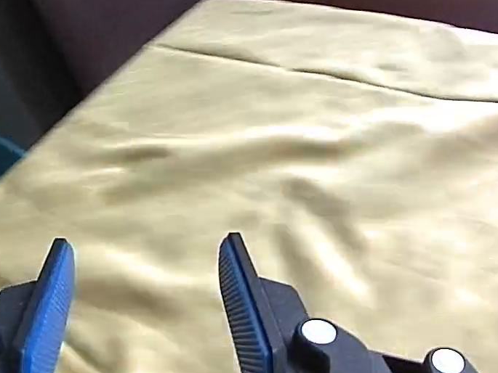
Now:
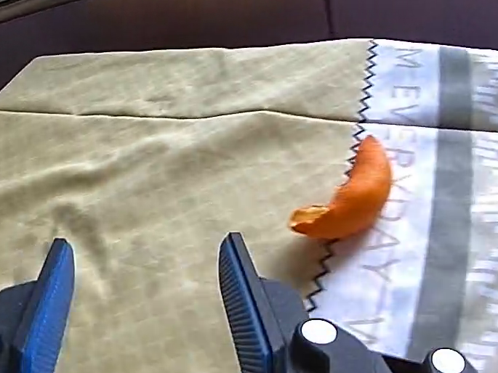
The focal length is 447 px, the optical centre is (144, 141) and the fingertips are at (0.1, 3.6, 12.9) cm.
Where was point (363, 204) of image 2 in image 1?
out of view
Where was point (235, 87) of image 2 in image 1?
[473, 71]
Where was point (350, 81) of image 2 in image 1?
out of view
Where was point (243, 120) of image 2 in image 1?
[496, 112]
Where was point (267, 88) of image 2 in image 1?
out of view
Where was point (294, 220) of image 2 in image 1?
out of view
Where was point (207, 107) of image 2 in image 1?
[448, 89]
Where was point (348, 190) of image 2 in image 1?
out of view
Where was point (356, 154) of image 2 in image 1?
out of view
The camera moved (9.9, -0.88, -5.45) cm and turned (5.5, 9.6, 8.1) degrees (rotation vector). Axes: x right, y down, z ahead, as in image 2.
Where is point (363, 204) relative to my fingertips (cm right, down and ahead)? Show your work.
Match in image 1: out of view, so can't triangulate
Depth ≈ 19.1 cm
Right of the camera ≈ 10.3 cm
Down from the camera ≈ 2.9 cm
From the fingertips = (right, down, depth) − fingertips = (10.3, 2.9, 19.1) − (0.1, 3.6, 12.9) = (10.2, -0.7, 6.2) cm
Between the fingers? no
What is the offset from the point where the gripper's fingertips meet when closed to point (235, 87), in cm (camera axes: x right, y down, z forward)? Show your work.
Match in image 1: (473, 71)
Lens distortion: too large to triangulate
Depth ≈ 31.9 cm
Right of the camera ≈ 6.6 cm
Down from the camera ≈ -4.0 cm
From the fingertips = (right, down, depth) − fingertips = (6.6, -4.0, 31.9) − (0.1, 3.6, 12.9) = (6.5, -7.6, 19.0) cm
Between the fingers? no
